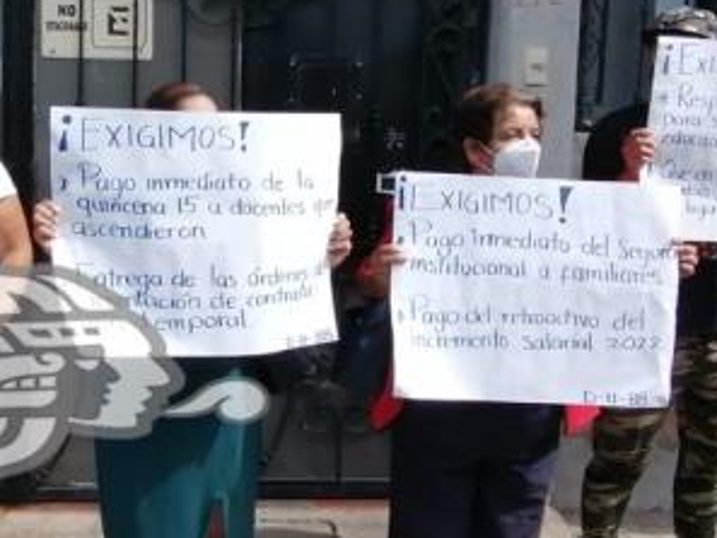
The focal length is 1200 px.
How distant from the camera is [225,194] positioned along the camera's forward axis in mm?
2970

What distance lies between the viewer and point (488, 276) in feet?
10.3

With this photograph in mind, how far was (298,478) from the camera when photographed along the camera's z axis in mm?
4766

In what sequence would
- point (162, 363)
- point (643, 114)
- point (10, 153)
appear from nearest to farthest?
point (162, 363)
point (643, 114)
point (10, 153)

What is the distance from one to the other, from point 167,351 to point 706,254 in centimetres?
174

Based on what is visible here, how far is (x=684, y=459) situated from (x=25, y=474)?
238 centimetres

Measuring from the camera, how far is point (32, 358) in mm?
3701

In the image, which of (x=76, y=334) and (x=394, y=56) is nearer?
(x=76, y=334)

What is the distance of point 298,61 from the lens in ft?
14.8

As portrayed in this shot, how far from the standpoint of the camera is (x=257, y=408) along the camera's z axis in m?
3.12

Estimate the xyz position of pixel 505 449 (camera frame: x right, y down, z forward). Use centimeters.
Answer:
(38, 48, 321)

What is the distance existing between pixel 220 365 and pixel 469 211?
2.45 feet

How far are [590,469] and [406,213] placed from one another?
128 cm

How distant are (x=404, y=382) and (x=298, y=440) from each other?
178cm

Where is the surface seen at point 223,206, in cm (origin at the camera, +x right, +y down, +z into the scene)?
(-34, -16, 297)

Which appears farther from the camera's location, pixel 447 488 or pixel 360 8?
pixel 360 8

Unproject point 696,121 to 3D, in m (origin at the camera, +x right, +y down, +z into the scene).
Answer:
(0.96, -0.42, 3.54)

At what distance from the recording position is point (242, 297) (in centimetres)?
298

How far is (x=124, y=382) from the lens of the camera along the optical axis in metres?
2.98

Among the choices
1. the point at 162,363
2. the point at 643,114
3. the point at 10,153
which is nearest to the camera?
the point at 162,363

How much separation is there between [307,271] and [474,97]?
25.7 inches

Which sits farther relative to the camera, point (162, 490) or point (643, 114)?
point (643, 114)

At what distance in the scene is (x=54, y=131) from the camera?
287 centimetres
